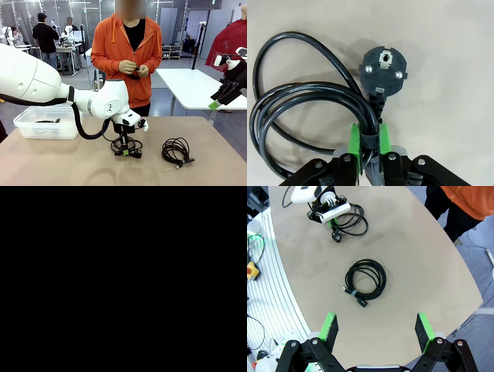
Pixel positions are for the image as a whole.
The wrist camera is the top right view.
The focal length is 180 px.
The image puts the point at (x=473, y=23) at a depth of fifteen centimetres.
In this image, the depth of the point at (x=458, y=101) is roughly eighteen centimetres.
In this image, the depth of the point at (x=355, y=39) is roughly fifteen centimetres.
The point at (x=467, y=122) lies at roughly nineteen centimetres from the camera.
Measured from the camera, the point at (x=367, y=30) is fifteen centimetres away.
